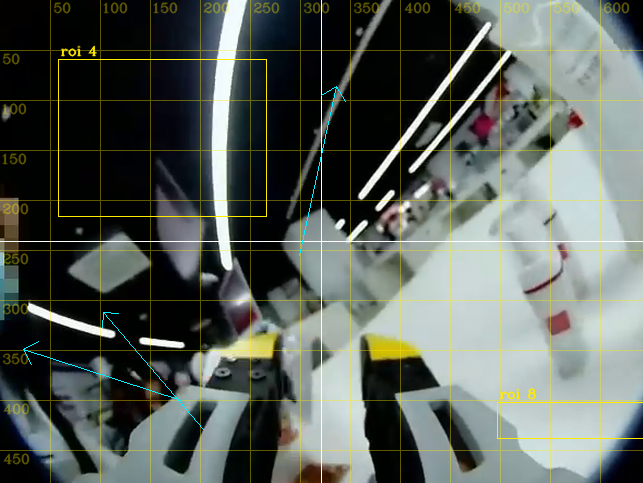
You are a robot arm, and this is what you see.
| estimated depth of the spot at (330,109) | 2.68 m |
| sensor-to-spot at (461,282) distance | 0.39 m |
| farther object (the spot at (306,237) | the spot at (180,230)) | the spot at (306,237) |
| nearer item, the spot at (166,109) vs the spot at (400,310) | the spot at (400,310) |
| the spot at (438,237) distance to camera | 2.49 m |
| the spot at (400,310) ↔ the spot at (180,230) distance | 0.83 m |
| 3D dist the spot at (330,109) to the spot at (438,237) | 2.11 m |
